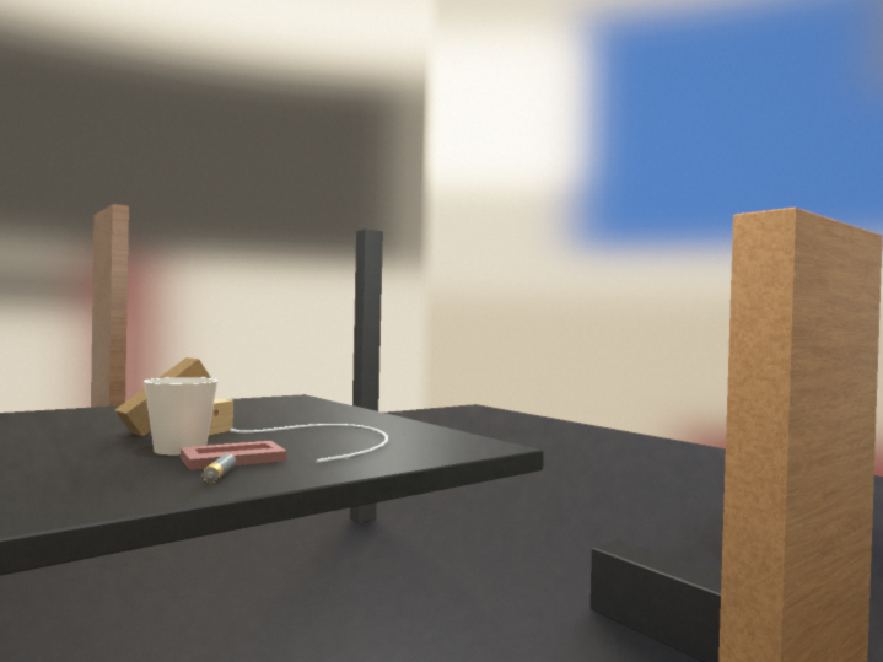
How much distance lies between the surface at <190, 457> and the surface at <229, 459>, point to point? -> 5.4 centimetres
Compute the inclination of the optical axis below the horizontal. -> 1 degree
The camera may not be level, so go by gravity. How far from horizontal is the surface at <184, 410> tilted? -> 81 degrees
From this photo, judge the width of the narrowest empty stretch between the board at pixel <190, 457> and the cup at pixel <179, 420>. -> 1.7 centimetres
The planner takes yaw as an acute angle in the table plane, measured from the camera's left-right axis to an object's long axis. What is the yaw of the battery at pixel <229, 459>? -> 87 degrees
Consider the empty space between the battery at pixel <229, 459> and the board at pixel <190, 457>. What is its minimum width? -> 0.9 centimetres
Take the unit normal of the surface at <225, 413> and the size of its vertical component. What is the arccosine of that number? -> 90 degrees
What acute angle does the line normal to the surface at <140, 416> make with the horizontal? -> 0 degrees
